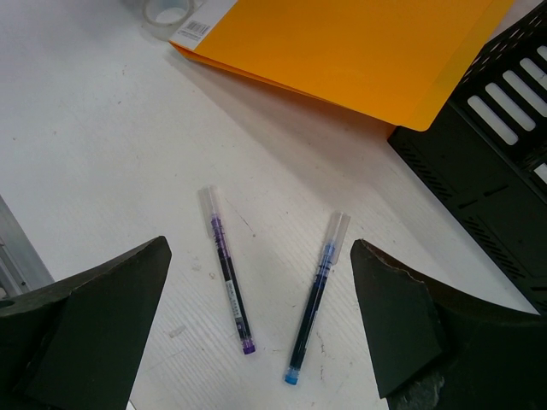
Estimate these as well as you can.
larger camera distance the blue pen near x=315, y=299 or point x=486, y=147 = blue pen near x=315, y=299
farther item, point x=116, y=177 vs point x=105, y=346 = point x=116, y=177
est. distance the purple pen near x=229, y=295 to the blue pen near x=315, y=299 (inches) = 2.7
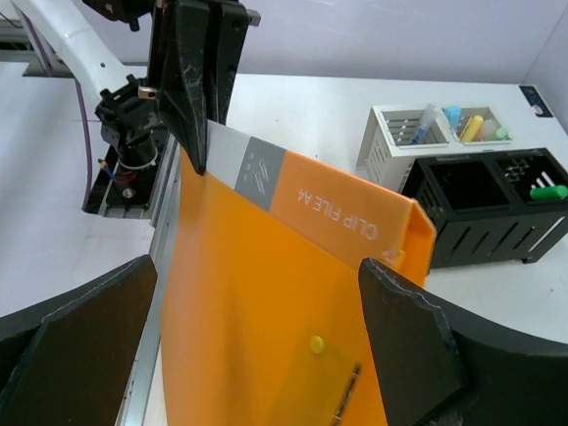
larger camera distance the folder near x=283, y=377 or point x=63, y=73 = point x=63, y=73
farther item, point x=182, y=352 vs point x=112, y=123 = point x=112, y=123
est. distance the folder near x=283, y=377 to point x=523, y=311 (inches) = 18.4
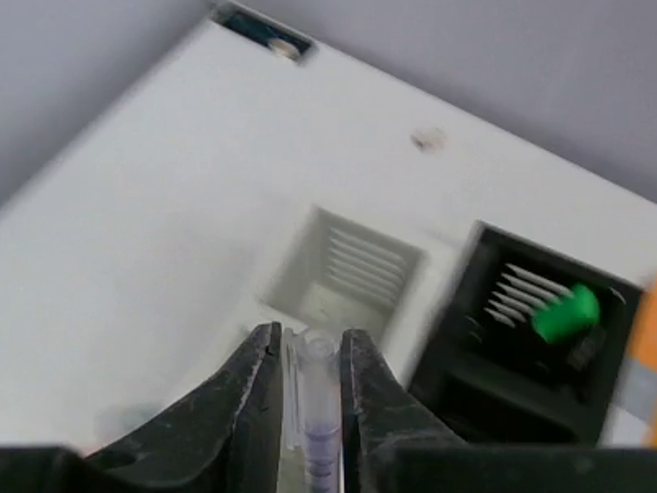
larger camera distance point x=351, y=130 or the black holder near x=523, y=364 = point x=351, y=130
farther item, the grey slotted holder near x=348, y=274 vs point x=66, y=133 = point x=66, y=133
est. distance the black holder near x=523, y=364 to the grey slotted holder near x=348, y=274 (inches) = 5.1
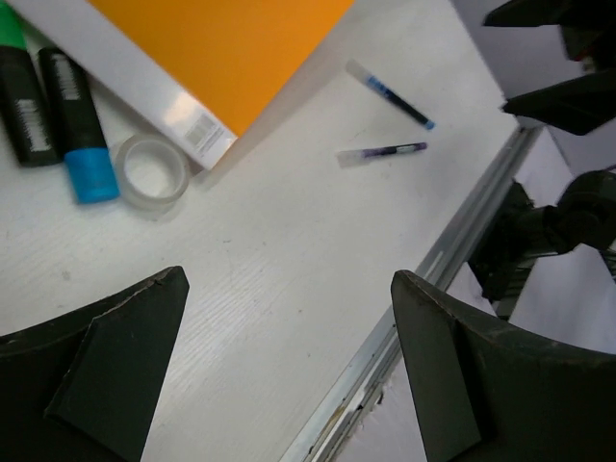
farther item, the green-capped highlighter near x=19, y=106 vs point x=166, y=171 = point x=166, y=171
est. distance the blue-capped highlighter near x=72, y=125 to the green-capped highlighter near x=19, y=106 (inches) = 1.1
